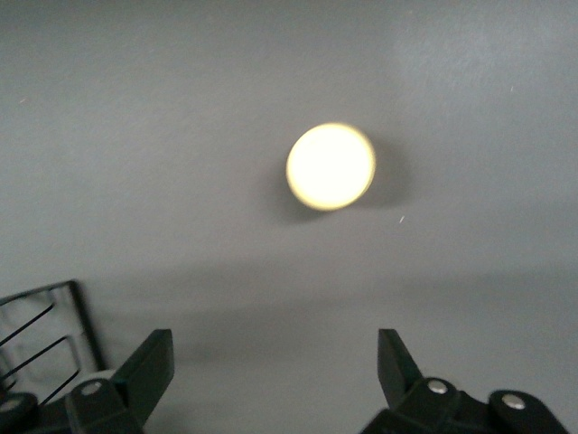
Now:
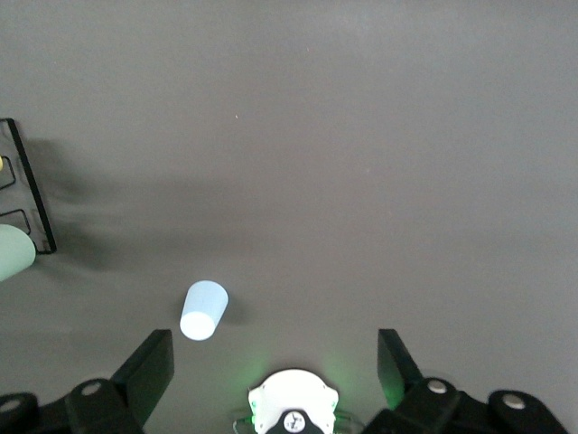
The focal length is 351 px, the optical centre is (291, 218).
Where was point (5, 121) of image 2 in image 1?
[68, 287]
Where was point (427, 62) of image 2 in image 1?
out of view
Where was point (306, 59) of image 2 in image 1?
[510, 105]
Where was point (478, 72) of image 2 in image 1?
out of view
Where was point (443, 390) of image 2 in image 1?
on the gripper
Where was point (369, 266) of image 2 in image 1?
out of view
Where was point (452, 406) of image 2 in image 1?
on the gripper
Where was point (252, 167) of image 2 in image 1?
[438, 297]
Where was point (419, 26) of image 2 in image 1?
out of view
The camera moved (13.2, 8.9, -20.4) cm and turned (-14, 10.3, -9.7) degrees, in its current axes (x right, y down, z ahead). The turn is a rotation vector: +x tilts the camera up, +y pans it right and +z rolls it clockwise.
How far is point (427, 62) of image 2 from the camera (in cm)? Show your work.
In image 1: out of view, so can't triangulate
Estimated depth ~ 50.8 cm
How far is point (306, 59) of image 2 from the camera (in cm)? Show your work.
In image 1: (510, 105)
Lens distortion: small
With the camera's turn undone = (510, 105) rotated by (14, -10.3, 9.7) degrees = (469, 53)
Disparity in x = 469 - 306 = 163 px
Pixels from centre = 469 - 291 = 178 px
Depth = (focal length * move right - pixels from centre * move ahead) / disparity = (351 * 13.2 - 178 * (-20.4)) / 163 = (4633.2 - (-3631.2)) / 163 = 8264.4 / 163 = 50.7 cm
